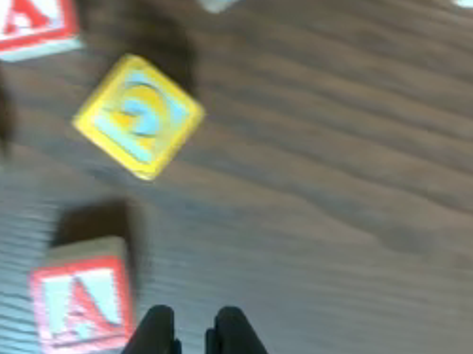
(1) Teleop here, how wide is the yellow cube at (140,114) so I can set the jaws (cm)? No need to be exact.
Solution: 3 cm
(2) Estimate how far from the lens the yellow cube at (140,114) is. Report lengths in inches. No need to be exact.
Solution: 8 in
